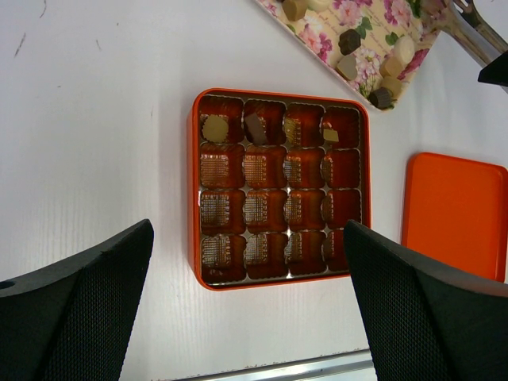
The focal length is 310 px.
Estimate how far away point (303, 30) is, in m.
0.362
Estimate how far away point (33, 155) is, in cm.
27.8
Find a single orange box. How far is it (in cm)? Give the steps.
Pixel: (193, 198)
Opposite edges: (277, 93), (280, 283)
Apparent span = √((280 − 277)² + (283 − 93)²) = 190 px
Actual span ≈ 18.0 cm
Distance from the camera = focal length × actual span / apparent span = 310 × 18.0 / 190 = 29.4 cm
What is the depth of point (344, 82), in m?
0.367
